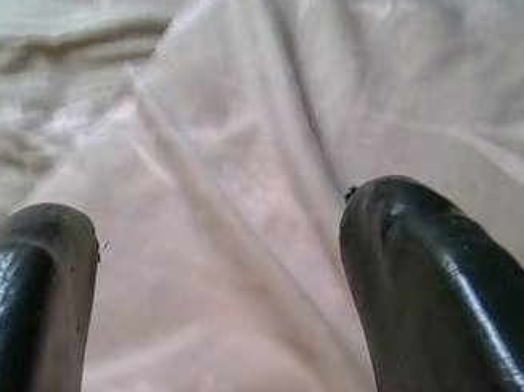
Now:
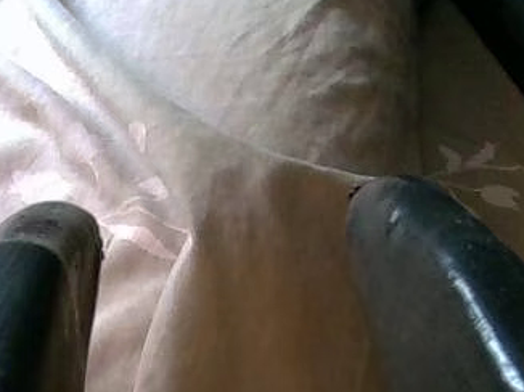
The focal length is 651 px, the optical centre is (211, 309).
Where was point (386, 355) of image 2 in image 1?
on the gripper
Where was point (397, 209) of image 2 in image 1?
on the gripper
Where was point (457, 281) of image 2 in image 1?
on the gripper
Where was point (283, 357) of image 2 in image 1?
out of view
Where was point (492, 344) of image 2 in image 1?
on the gripper
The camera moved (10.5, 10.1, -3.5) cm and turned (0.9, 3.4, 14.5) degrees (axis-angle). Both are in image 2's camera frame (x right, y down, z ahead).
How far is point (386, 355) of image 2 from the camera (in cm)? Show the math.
In image 1: it moves with the camera, so can't triangulate
Depth ~ 8.3 cm
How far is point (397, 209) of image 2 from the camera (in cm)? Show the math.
In image 1: it moves with the camera, so can't triangulate
Depth ~ 8.1 cm
